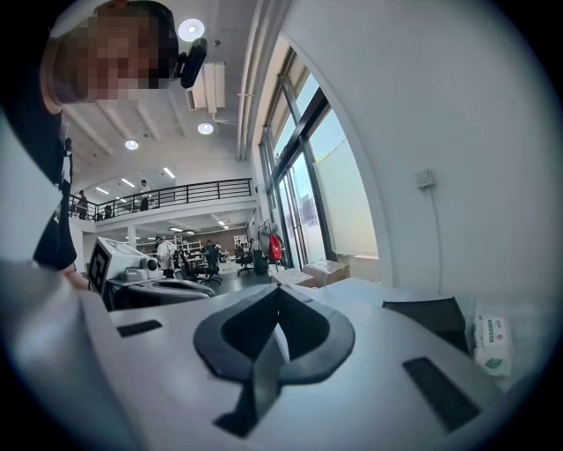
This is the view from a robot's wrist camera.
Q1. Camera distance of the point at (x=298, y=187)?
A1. The depth is 2.406 meters.

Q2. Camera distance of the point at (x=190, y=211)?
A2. The depth is 4.260 meters.

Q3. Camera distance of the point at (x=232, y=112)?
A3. The depth is 3.530 meters.

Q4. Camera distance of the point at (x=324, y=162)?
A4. The depth is 1.656 meters.

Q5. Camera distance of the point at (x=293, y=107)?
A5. The depth is 1.939 meters.

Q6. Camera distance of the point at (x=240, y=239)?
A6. The depth is 5.211 meters.

